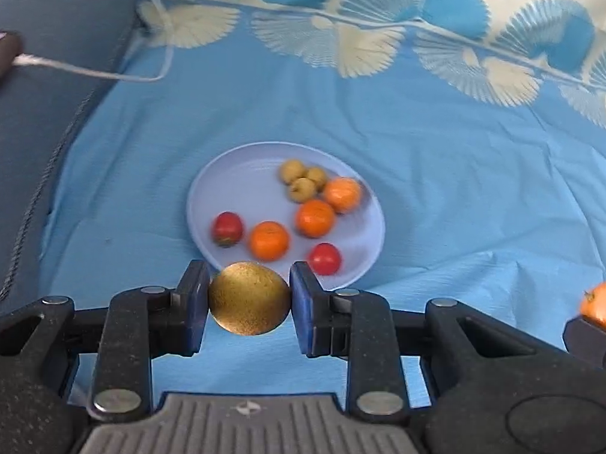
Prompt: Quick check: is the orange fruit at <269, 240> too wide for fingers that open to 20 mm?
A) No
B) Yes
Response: B)

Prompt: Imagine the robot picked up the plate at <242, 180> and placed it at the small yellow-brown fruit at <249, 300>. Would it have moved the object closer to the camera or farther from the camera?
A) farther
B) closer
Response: B)

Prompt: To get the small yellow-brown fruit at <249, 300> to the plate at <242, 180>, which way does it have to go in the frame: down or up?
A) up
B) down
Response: A)

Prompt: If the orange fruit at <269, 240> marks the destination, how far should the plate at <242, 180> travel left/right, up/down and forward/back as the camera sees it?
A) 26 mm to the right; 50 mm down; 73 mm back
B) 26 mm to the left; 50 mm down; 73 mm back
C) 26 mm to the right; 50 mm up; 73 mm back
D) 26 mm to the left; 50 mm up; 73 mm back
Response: A)

